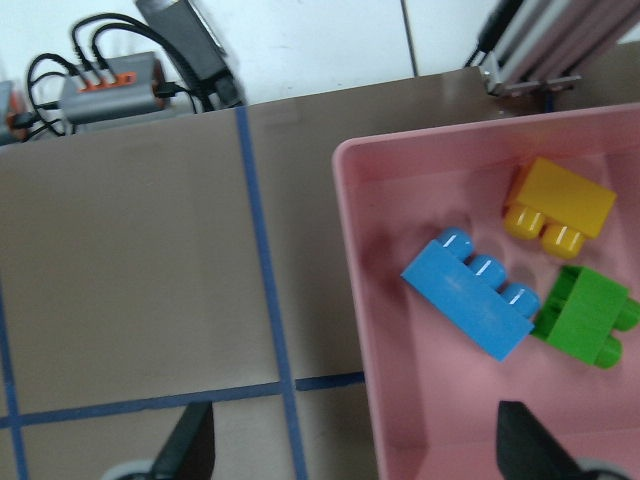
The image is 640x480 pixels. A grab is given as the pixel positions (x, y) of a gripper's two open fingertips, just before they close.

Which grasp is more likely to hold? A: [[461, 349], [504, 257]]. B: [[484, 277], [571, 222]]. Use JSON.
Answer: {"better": "A", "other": "finger_hits_object"}

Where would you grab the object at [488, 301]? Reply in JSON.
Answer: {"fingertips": [[432, 325], [499, 250]]}

